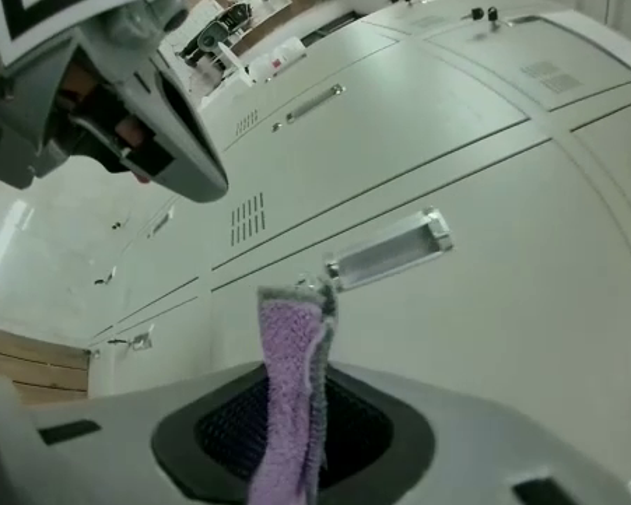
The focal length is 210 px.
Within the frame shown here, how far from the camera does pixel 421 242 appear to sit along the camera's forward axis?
161 mm

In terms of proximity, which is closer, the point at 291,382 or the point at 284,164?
the point at 291,382

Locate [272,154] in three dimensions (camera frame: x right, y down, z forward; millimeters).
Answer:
(-65, -153, 306)

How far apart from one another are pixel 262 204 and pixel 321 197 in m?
0.089

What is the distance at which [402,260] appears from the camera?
0.164 m

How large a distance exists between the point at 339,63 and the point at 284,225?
0.362 metres

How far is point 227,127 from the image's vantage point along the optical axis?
46.1 cm

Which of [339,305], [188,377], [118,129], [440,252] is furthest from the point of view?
[188,377]

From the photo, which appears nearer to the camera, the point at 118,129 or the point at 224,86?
the point at 118,129

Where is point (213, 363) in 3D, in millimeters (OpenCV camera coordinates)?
(-119, 131, 212)

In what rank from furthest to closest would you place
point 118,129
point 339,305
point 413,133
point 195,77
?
point 195,77 > point 413,133 > point 339,305 > point 118,129

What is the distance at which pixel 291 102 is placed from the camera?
1.139 ft

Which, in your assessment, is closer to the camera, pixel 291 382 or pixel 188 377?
pixel 291 382

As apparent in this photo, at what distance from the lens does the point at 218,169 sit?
13.0 centimetres

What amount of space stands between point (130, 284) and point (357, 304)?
0.577 metres

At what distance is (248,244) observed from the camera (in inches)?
10.04

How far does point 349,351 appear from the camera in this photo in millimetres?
157

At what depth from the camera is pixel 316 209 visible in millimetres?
224

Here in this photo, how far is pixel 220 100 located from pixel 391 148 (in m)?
1.710

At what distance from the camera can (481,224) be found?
0.469 feet

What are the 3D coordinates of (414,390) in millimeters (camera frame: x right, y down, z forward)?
(38, 52, 67)

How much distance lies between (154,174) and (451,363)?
0.723ft

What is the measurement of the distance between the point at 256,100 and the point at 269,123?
172 mm
